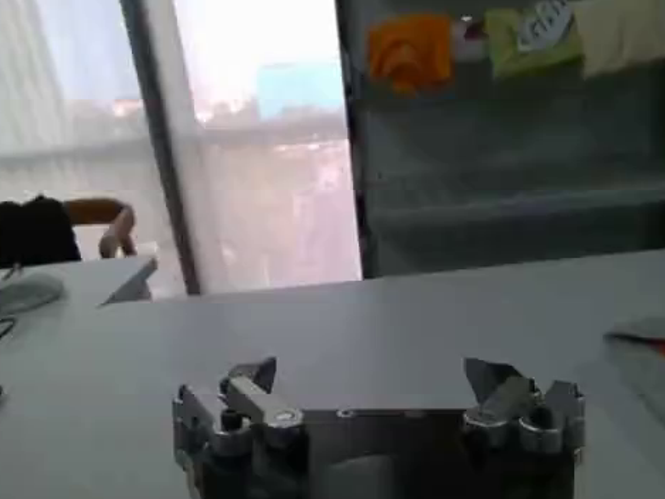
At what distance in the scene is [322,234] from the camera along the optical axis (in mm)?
1768

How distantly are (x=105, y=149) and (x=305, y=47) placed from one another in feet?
2.770

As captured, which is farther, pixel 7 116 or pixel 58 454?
pixel 7 116

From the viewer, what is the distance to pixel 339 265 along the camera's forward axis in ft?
5.897

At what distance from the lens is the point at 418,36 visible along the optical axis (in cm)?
99.5

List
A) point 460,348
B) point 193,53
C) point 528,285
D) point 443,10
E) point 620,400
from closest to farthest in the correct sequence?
point 620,400 < point 460,348 < point 528,285 < point 443,10 < point 193,53

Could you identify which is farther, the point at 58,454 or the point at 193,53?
the point at 193,53

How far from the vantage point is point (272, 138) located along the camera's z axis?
1673mm

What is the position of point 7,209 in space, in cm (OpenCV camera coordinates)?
(-106.1, -13.2, 154.2)

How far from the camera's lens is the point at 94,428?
376 mm

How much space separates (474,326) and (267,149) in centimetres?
135.9

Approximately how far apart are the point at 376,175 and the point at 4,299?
3.468 feet

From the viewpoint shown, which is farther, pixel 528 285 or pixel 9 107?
pixel 9 107

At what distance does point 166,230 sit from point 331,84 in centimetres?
84.7

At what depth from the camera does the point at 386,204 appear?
3.944 feet

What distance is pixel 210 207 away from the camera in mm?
1785

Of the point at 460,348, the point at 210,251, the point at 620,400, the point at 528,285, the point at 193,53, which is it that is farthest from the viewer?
the point at 210,251

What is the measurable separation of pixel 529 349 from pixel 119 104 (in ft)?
5.671

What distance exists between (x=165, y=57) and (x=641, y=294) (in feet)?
5.345

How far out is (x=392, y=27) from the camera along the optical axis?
39.36 inches

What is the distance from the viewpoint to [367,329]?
1.558 feet

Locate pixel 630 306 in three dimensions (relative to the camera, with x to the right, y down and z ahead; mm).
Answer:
(296, 57, 455)

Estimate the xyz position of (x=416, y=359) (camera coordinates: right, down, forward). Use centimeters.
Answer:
(7.5, 9.8, 41.5)
